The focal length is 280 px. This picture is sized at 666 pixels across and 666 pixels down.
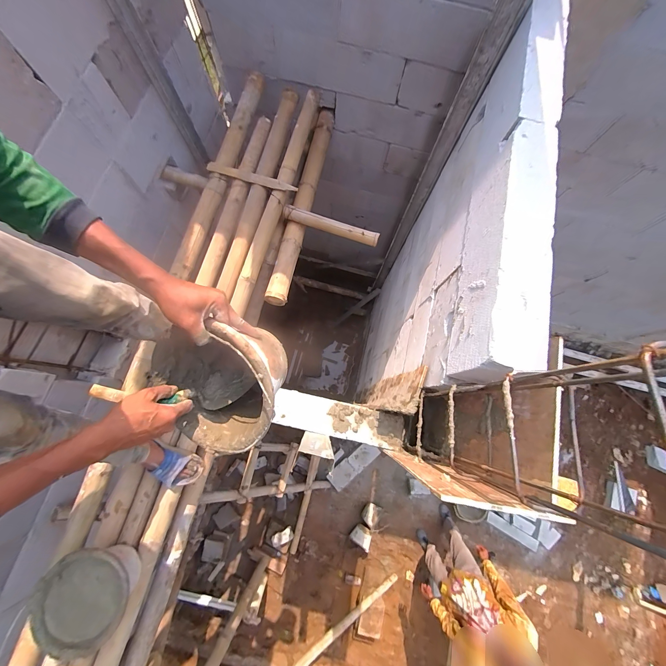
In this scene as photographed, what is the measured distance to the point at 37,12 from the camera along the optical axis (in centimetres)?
74.7

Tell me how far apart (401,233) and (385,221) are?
25.5 cm

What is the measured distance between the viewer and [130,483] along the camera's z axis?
40.29 inches

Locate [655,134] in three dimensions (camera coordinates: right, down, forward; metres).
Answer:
(1.358, -0.838, 1.195)

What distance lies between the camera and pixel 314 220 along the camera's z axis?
4.204ft

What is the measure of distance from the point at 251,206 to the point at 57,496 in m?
1.486

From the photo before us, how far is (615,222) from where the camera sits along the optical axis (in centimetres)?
170.3

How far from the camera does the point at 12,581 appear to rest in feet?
3.424

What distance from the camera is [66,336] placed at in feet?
3.784

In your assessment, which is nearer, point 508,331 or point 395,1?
point 508,331

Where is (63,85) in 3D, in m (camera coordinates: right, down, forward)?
(-0.804, -0.738, 0.846)

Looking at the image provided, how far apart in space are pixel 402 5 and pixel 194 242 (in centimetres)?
119.2

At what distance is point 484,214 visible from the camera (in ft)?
2.310

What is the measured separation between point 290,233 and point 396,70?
0.847m

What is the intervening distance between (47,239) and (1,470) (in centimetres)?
29.2

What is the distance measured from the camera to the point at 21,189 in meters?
0.330

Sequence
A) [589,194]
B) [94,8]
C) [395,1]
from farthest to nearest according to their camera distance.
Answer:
[589,194] > [395,1] > [94,8]

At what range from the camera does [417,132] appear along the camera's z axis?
1.476 m

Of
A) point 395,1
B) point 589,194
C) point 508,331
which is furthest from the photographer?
point 589,194

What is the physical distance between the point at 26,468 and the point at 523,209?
3.036 feet

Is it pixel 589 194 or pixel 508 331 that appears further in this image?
pixel 589 194

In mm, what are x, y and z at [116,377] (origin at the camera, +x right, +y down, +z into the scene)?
(-1011, 208, 1327)

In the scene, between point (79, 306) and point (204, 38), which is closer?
point (79, 306)
